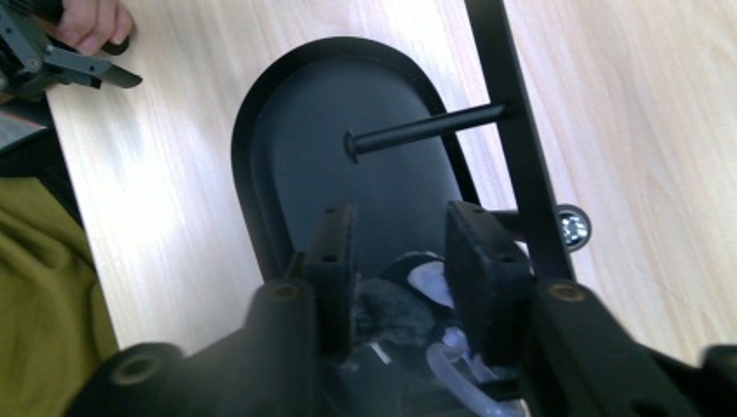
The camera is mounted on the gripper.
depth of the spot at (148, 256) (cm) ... 29.9
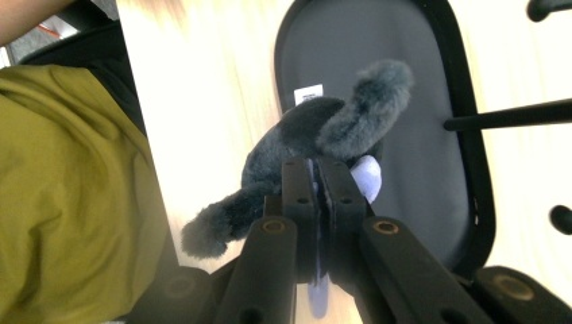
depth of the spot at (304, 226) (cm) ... 7.8
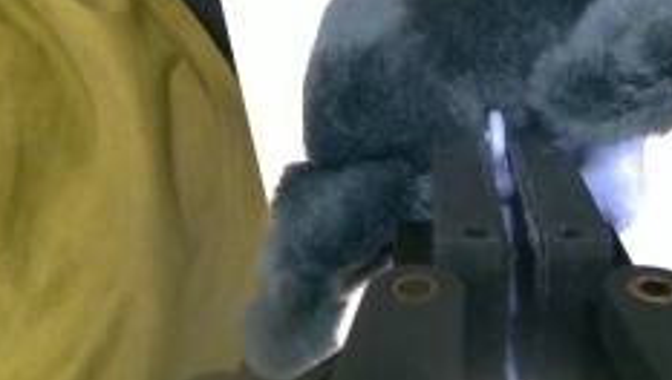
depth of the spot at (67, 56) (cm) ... 28.1
